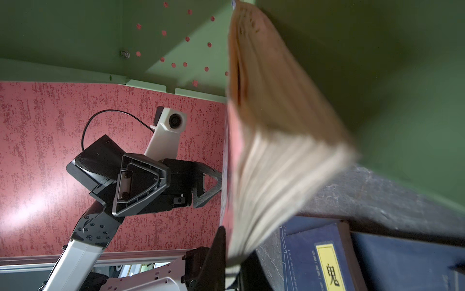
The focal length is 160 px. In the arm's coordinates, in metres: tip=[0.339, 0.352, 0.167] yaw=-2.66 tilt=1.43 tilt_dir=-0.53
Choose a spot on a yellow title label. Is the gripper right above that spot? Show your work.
Yellow title label: pixel (327, 253)
Going straight down, the gripper lands at: (404, 239)
Offset right in the picture ≈ -0.066 m
Offset up in the picture ≈ -0.010 m
Picture right, in the arm's axes = (cos(yaw), sin(yaw)) = (cos(-2.66), sin(-2.66)) = (-0.886, -0.463)
Picture up, in the arm's axes = (-sin(yaw), cos(yaw)) = (0.463, -0.886)
Move = offset right · picture right + offset up · picture up = -0.066 · (-0.886, -0.463) + (-0.010) · (0.463, -0.886) = (0.054, 0.039) m
New position = tip + move = (0.339, 0.352) + (0.054, 0.039) = (0.393, 0.391) m
Length of the move = √(0.054² + 0.039²) = 0.067 m
Lined up (within 0.02 m)? 0.067 ≥ 0.02, so no
